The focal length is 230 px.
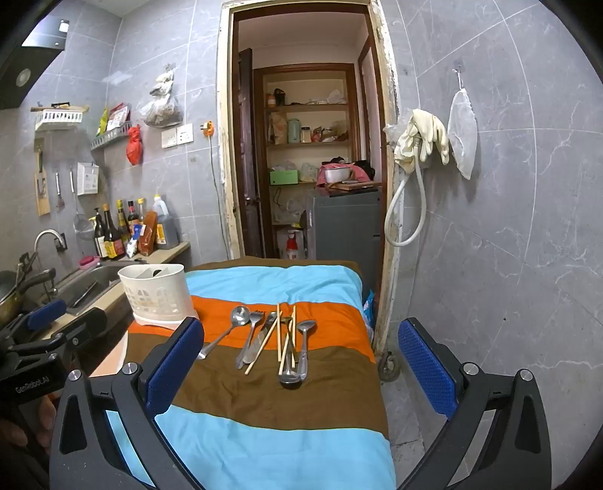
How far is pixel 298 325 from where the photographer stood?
0.447 meters

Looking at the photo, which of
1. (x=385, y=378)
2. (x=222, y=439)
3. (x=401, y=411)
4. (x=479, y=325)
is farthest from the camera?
(x=385, y=378)

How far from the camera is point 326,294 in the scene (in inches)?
21.83

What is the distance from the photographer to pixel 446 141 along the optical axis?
21.07 inches

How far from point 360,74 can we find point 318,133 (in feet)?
2.464

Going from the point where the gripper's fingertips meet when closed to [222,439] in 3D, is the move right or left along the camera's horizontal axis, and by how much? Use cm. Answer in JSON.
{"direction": "left", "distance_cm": 9.6}

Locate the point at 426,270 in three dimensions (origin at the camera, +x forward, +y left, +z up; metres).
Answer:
(0.889, -0.549, -0.080)

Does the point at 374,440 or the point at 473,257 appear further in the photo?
the point at 473,257

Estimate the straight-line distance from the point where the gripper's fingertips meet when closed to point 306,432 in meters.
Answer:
0.215

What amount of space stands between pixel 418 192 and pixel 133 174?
1375 mm

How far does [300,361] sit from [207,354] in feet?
0.552

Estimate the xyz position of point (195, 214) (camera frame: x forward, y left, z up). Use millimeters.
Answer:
(989, 481, 172)

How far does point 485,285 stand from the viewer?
1.592ft

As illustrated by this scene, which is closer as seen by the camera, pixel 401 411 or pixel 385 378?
pixel 401 411

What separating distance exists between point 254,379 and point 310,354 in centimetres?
10.7

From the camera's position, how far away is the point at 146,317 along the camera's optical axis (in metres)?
0.427

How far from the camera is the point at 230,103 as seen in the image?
841mm

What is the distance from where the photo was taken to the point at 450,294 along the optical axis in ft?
2.249

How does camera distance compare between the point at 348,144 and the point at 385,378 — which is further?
the point at 348,144

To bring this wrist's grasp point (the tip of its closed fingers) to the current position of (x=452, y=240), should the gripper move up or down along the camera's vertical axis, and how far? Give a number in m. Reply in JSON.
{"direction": "up", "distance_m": 0.075}

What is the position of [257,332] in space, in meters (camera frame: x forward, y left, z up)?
(0.432, 0.082, -0.158)

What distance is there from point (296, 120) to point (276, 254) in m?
1.383

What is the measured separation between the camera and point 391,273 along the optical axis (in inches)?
41.39

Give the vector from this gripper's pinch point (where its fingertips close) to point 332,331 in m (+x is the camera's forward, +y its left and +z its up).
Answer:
(0.300, -0.065, -0.119)

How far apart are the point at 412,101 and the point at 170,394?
1114 millimetres

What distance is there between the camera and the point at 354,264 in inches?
27.01

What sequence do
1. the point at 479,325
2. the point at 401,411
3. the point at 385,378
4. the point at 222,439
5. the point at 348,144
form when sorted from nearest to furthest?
the point at 222,439 → the point at 479,325 → the point at 401,411 → the point at 385,378 → the point at 348,144
